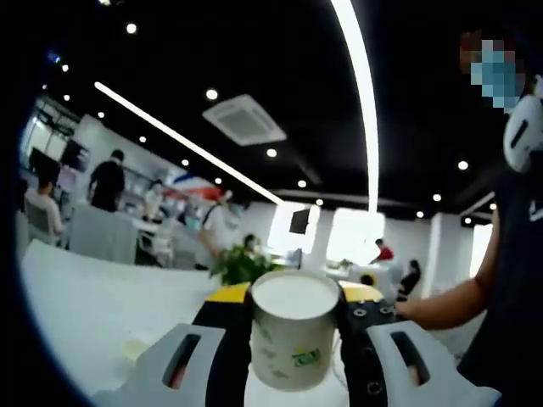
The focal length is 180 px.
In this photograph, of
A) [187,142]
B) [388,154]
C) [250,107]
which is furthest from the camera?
[187,142]

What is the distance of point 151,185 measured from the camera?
3809 millimetres

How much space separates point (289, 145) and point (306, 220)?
160.7cm

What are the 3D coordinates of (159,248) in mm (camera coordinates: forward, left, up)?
(2024, 1860, -570)

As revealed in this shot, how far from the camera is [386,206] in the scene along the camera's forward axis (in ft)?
16.962

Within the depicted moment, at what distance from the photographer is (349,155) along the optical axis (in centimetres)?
294.9

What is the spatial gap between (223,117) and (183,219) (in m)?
3.409

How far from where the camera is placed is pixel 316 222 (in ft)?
19.670

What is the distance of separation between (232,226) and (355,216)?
470.6 cm

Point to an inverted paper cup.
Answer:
(293, 331)

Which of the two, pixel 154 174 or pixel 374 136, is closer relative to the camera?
pixel 374 136

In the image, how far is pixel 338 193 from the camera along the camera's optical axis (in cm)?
483.2

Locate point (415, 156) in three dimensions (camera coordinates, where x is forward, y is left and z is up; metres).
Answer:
(2.383, -2.064, 0.862)

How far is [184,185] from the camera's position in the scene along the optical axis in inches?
191.50

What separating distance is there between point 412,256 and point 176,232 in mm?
5820

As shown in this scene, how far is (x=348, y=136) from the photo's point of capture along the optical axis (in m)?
2.454

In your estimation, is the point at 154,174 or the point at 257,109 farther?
the point at 154,174

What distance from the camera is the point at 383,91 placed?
1475 mm
